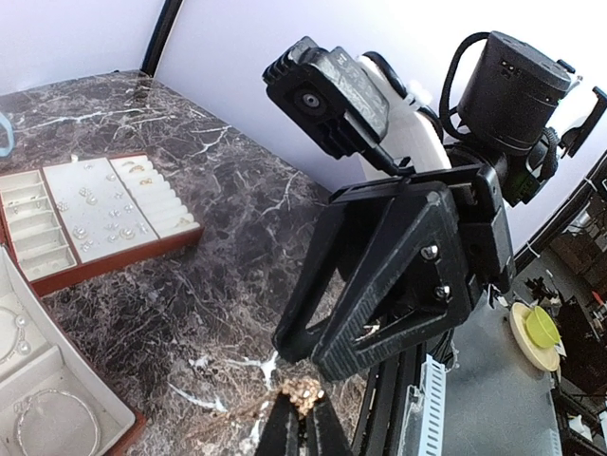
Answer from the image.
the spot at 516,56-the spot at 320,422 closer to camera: The spot at 320,422
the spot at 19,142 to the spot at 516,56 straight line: 53cm
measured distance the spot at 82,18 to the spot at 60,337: 61cm
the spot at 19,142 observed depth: 32cm
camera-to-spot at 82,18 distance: 44cm
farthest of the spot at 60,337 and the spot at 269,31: The spot at 269,31
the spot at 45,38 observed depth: 39cm
